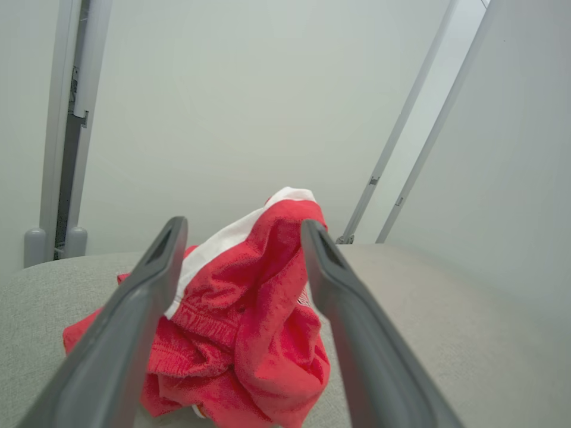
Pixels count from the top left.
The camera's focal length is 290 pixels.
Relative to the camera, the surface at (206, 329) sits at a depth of 7 inches.
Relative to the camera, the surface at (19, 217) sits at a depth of 20 inches.
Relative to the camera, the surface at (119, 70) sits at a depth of 20 inches.
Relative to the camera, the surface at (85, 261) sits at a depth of 14 inches.
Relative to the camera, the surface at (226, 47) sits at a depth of 25 inches.
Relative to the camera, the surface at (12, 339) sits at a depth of 9 inches.
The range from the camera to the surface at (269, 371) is 7 inches.
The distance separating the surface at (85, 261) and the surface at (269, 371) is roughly 13 inches.
